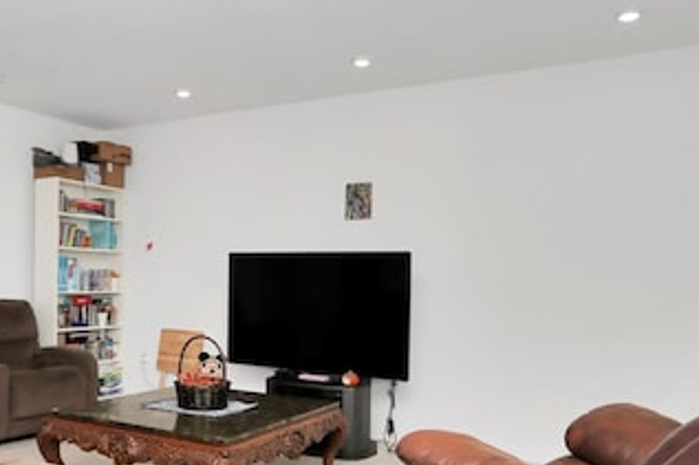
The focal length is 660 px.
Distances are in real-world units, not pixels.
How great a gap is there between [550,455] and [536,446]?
9 centimetres

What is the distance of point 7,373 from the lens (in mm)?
3977

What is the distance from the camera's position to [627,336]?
3.91 m

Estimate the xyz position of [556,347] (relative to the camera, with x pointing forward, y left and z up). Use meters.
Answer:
(4.05, -1.22, -0.69)

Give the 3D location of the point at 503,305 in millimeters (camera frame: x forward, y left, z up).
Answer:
(4195, -938, -459)

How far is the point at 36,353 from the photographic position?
181 inches

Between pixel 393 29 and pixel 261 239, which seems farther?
pixel 261 239

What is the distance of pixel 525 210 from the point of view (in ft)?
13.8

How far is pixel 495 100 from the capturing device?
433cm

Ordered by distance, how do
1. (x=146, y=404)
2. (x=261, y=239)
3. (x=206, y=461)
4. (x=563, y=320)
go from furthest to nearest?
(x=261, y=239) → (x=563, y=320) → (x=146, y=404) → (x=206, y=461)

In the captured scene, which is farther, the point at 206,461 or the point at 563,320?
the point at 563,320

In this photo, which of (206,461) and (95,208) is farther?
(95,208)

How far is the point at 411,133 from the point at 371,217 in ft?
2.02

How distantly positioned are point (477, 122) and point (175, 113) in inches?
93.6

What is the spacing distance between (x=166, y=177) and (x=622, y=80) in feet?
11.2

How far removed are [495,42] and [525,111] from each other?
61 cm

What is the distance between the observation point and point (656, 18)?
11.5 feet

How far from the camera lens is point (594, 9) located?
11.1 feet

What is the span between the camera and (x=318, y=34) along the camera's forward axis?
11.9ft

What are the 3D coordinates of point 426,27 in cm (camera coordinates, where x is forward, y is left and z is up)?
(357, -38, 105)

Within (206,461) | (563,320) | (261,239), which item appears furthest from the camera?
(261,239)

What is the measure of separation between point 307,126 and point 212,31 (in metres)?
1.43

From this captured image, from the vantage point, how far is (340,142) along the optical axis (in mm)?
4773
